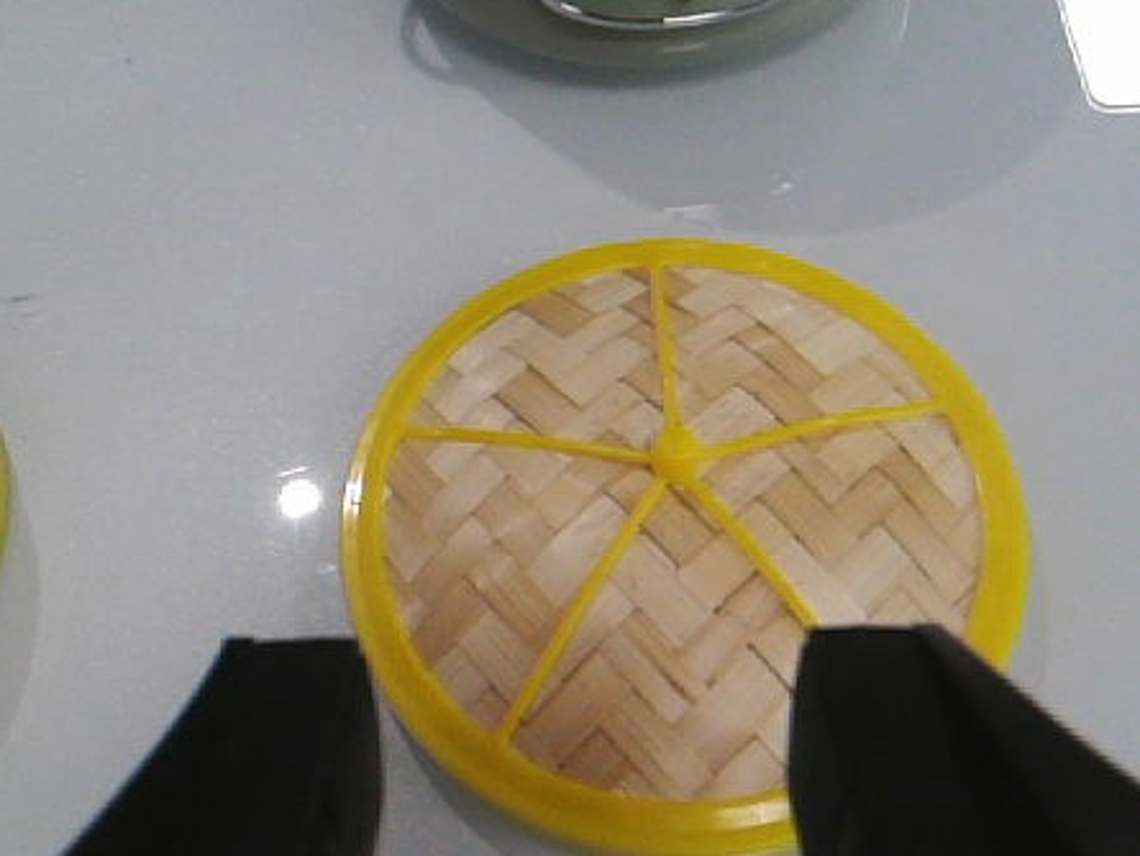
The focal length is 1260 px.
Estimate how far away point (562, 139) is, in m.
0.533
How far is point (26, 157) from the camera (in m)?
0.545
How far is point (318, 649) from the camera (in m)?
0.105
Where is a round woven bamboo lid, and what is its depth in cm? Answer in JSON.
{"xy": [667, 457], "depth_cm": 39.3}
